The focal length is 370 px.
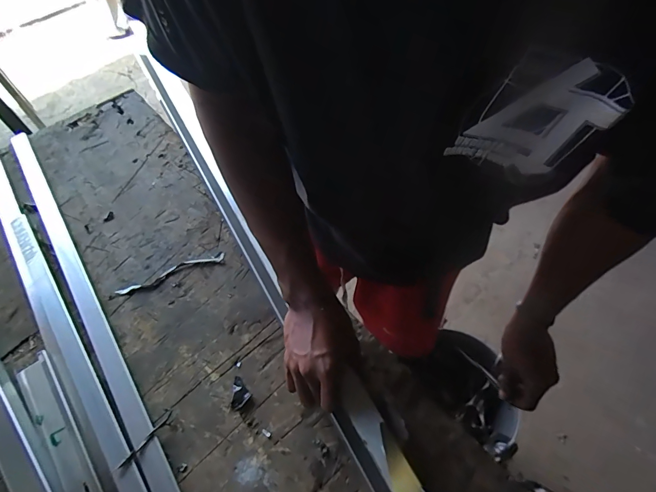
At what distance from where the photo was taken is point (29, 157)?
69.3 centimetres

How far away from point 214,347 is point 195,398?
0.067 m

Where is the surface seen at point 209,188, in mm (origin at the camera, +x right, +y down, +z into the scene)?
(-200, -97, 628)

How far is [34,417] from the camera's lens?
1.529ft

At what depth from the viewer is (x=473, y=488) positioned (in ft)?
1.349

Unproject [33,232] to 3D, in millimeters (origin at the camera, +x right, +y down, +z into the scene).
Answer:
(-483, -23, 611)

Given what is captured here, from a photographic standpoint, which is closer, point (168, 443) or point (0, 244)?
point (168, 443)

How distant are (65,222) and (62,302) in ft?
0.513

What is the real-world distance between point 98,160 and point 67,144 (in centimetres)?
7.9

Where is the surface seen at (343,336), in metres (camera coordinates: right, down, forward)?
(0.018, 0.105, 0.433)

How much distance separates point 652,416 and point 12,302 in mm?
1700

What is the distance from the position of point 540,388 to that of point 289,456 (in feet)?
1.194

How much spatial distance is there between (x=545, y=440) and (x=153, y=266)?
122.9 cm

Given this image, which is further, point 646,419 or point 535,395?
point 646,419

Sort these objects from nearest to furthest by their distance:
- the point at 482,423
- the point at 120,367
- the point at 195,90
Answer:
the point at 195,90
the point at 120,367
the point at 482,423

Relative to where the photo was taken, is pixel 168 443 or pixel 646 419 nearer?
pixel 168 443

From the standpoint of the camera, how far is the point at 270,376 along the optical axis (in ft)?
1.606

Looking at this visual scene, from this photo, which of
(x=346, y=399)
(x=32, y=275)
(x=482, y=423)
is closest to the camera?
(x=346, y=399)

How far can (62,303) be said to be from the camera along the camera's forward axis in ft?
1.788

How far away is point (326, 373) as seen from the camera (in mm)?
401

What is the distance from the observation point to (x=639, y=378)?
125.0cm

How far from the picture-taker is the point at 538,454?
1.119 m

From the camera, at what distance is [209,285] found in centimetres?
56.1
